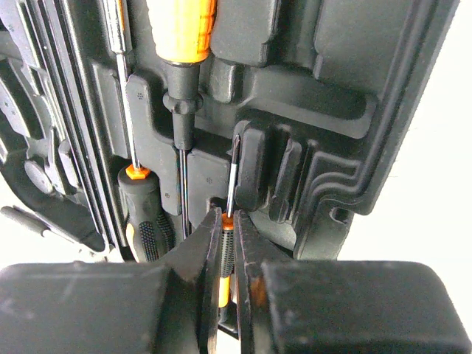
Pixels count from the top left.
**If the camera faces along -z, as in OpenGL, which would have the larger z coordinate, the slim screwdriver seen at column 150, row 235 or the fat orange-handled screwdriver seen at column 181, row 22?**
the fat orange-handled screwdriver

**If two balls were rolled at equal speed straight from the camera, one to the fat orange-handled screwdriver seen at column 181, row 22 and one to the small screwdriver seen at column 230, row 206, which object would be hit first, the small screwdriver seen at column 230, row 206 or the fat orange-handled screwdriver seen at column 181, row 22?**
the fat orange-handled screwdriver

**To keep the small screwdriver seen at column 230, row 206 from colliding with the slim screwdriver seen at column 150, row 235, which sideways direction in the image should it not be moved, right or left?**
left

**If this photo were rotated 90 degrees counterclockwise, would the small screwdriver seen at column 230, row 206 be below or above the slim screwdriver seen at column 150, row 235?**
above

